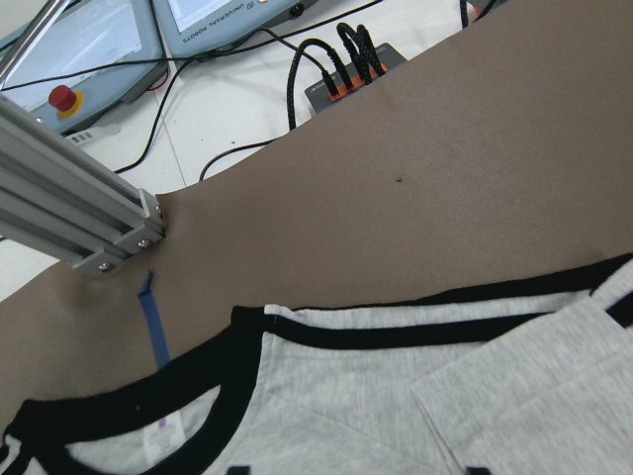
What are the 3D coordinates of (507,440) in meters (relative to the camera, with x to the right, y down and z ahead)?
(0.090, 0.097, 0.216)

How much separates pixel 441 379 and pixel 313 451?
78 millimetres

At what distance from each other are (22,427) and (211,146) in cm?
30.5

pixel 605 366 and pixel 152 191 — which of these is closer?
pixel 605 366

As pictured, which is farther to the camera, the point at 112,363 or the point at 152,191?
the point at 152,191

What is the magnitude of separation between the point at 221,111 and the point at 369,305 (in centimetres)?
33.6

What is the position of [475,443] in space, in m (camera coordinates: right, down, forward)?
(0.076, 0.100, 0.220)

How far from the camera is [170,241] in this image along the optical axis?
32.3 centimetres

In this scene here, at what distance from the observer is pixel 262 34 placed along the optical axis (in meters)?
0.527

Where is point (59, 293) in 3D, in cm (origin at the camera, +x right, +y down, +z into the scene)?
(-19.1, 4.3, 33.9)

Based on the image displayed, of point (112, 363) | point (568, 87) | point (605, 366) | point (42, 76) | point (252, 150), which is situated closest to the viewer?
point (605, 366)

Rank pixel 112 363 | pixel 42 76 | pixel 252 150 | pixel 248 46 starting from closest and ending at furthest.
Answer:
pixel 112 363 < pixel 252 150 < pixel 248 46 < pixel 42 76

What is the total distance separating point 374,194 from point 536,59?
13.5 centimetres

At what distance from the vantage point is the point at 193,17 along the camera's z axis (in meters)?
0.541

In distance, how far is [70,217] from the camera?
272 millimetres

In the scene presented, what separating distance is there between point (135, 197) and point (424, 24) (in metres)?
0.333

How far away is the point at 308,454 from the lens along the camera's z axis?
0.243 m

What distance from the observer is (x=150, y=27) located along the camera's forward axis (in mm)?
554

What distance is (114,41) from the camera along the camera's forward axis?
57.2cm

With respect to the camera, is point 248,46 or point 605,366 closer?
point 605,366

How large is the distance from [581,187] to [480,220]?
0.184 ft

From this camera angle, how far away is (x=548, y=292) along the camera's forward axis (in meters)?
0.234

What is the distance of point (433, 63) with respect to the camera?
0.315 metres
